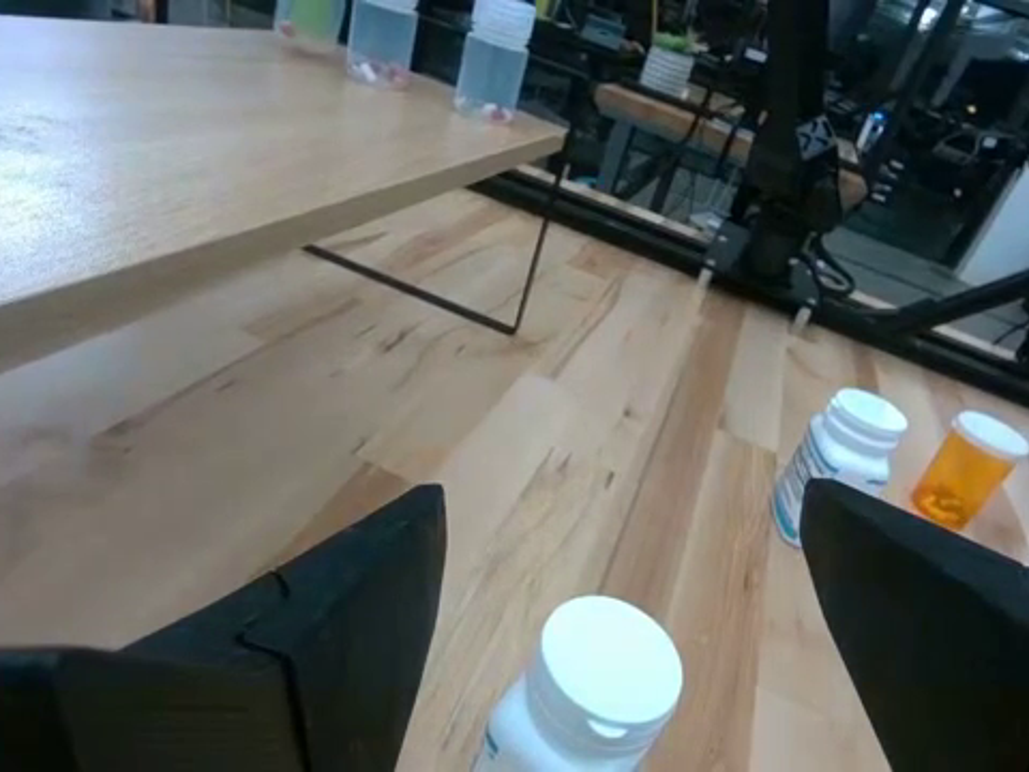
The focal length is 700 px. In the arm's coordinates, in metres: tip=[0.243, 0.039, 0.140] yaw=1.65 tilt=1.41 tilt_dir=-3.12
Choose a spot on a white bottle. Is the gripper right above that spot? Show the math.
White bottle: pixel (601, 670)
Where the gripper would land: below the picture
Offset right in the picture ≈ 0.023 m
Offset up in the picture ≈ 0.032 m
Picture right, in the arm's axes = (cos(yaw), sin(yaw)) = (cos(1.65), sin(1.65)) = (-0.079, 0.997)
Picture up, in the arm's axes = (-sin(yaw), cos(yaw)) = (-0.997, -0.079)
Move = offset right * picture right + offset up * picture up = 0.023 * (-0.079, 0.997) + 0.032 * (-0.997, -0.079) = (-0.034, 0.020) m
Target = tip + move = (0.243, 0.039) + (-0.034, 0.020) = (0.209, 0.059) m
Length of the move = sqrt((-0.034)^2 + 0.020^2) = 0.039 m
Lined up (within 0.02 m)? 0.039 >= 0.02, so no
